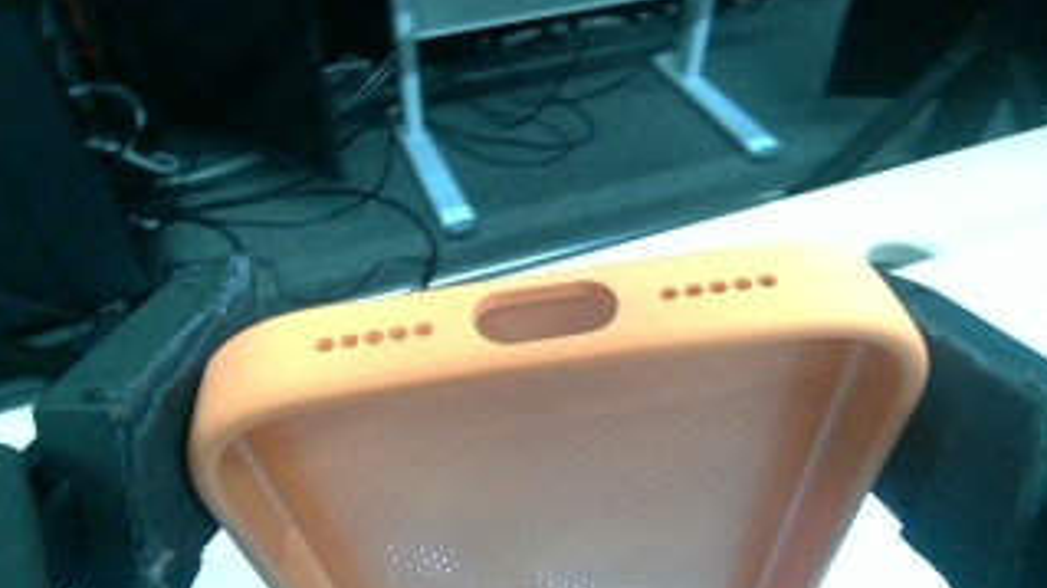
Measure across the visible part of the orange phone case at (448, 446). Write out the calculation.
True span ≈ 7.4 cm
Opposite edges: (188, 446), (891, 446)
Apparent span = 891 − 188 = 703 px
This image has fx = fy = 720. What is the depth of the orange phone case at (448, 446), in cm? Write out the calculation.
Distance = focal length × true span ÷ apparent span = 720 × 7.4 ÷ 703 = 7.6 cm
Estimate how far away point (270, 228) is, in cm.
150.1
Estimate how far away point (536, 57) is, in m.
1.966
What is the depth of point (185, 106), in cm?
150.1
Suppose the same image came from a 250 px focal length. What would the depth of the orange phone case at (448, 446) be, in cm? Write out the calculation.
Distance = focal length × true span ÷ apparent span = 250 × 7.4 ÷ 703 = 2.6 cm
